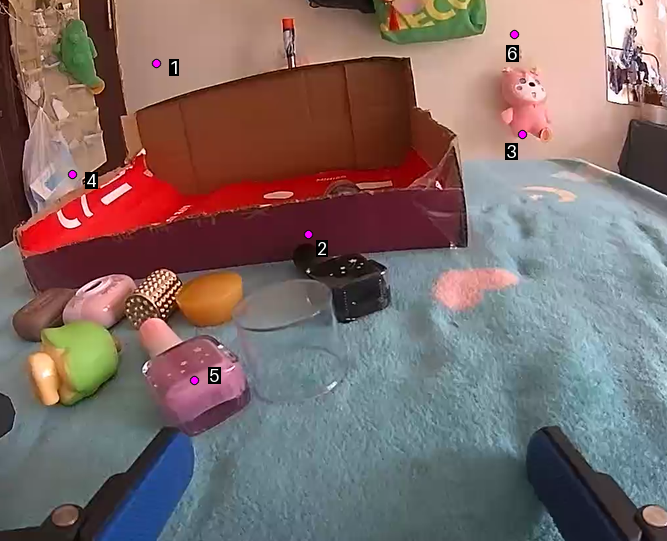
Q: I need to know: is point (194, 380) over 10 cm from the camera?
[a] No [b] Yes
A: b
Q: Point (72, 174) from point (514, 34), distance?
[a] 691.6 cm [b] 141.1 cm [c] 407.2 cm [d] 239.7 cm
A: b
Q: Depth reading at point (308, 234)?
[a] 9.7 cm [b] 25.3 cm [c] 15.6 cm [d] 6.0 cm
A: b
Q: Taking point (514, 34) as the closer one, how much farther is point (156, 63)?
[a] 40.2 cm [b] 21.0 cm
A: b
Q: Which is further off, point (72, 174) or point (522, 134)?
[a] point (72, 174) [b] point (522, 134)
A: b
